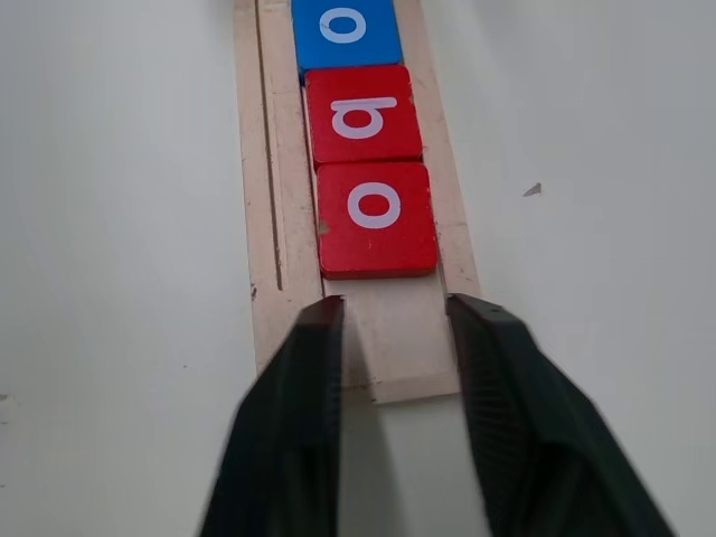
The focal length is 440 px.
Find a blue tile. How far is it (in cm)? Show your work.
Location: (356, 34)
Edges: (295, 38), (396, 24)
Size in the image = √((396 − 295)² + (38 − 24)²) = 102 px
Real size ≈ 2.8 cm
Distance from the camera = focal length × real size / size in the image = 440 × 2.8 / 102 = 12.1 cm
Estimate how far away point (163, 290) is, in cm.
11.1
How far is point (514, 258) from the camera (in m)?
0.12
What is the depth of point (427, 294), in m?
0.11
